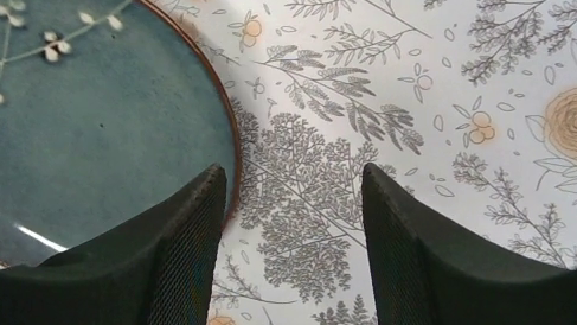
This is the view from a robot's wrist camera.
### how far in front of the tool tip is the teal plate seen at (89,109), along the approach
Roughly 10.0 cm.

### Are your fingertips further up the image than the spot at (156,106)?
No.

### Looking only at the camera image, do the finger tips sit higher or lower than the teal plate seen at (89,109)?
In the camera image, the finger tips appear lower than the teal plate seen at (89,109).

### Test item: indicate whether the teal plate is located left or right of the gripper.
Looks like left.

